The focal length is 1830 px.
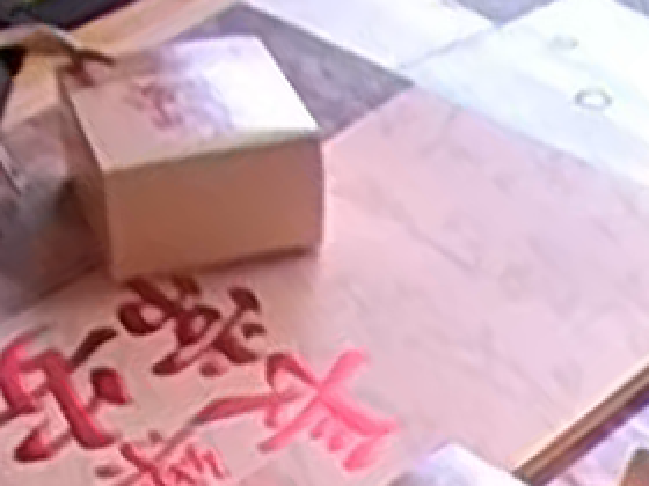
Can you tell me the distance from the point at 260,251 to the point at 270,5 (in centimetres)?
23.3

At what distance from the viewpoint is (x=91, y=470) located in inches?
24.61

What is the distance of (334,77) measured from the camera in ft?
2.800

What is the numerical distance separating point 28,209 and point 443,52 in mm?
215

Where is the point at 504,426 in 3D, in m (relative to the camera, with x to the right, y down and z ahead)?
(0.062, 0.064, 0.628)

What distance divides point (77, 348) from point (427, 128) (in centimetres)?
19.9

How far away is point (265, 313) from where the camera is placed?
0.700 meters

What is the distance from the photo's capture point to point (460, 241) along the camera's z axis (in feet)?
2.373

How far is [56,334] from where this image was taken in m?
0.686

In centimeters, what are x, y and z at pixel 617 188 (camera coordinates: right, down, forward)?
(11.9, -2.2, 74.6)

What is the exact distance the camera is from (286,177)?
70.3 cm

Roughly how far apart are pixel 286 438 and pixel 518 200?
16.4 centimetres

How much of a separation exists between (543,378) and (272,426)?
3.90 inches

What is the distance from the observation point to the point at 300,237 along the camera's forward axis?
72.1cm

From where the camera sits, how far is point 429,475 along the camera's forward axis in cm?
54.1

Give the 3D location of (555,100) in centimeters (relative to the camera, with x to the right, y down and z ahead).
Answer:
(10.5, -6.5, 84.1)

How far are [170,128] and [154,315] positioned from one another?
0.242 ft

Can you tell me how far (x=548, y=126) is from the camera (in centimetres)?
82.9
